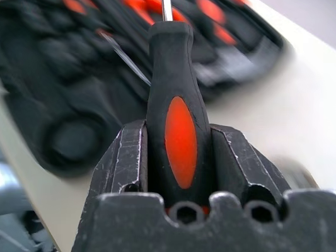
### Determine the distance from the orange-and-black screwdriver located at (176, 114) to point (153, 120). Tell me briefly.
Best guess: 0.8 cm.

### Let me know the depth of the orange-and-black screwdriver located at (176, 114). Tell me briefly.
Roughly 8.5 cm from the viewpoint.

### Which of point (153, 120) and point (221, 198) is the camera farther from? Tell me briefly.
Point (153, 120) is further.

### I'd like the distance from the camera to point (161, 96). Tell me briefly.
It's roughly 8.9 cm from the lens.

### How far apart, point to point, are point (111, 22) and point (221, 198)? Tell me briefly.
~28.3 cm

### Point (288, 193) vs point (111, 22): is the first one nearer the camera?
Yes

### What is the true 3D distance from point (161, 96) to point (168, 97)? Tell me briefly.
Estimated: 0.3 cm.

